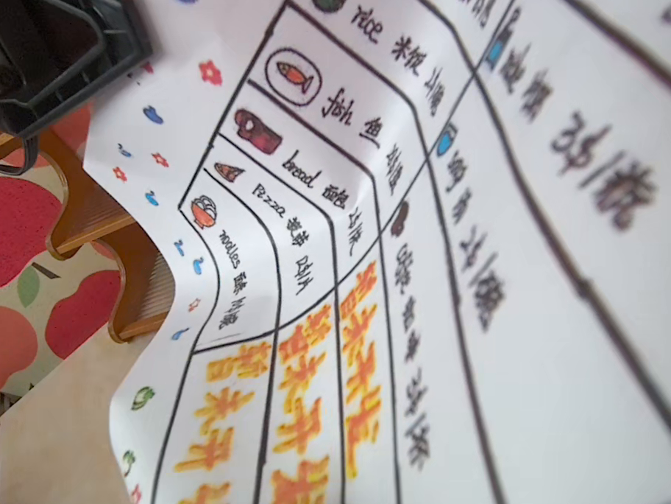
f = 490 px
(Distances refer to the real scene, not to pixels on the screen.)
The distance from point (285,163) to point (502,120) is 0.073 metres.
Point (441,52) and point (343,47) are 0.026 metres apart.
Out of point (502,120) and point (441,52), the one further from the camera is point (441,52).
The camera is separated from point (343,47) by 0.131 metres.
In the depth comparison of point (419,373) and point (185,472), the closer one is point (419,373).
From the lens, point (207,431) is about 0.133 metres away.
The distance from the camera to point (285,163) is 0.146 metres.
